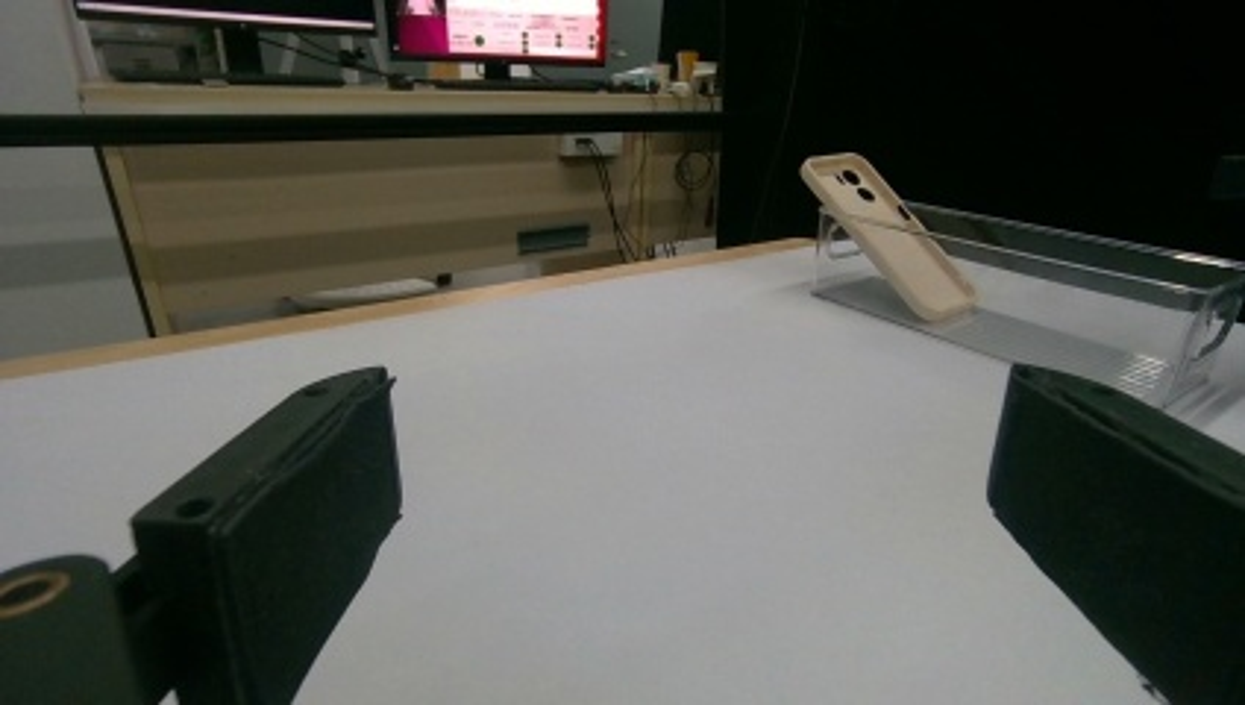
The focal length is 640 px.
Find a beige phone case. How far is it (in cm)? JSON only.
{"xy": [888, 233], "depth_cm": 49.8}
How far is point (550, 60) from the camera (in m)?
1.844
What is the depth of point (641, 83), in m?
1.823
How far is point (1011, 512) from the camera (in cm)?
8.9
